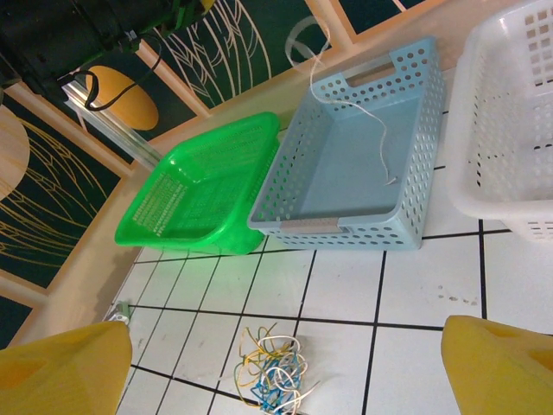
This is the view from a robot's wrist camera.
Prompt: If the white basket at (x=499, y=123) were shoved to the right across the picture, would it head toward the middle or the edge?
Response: the edge

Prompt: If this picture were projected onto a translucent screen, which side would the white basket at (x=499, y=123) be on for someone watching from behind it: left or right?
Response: left

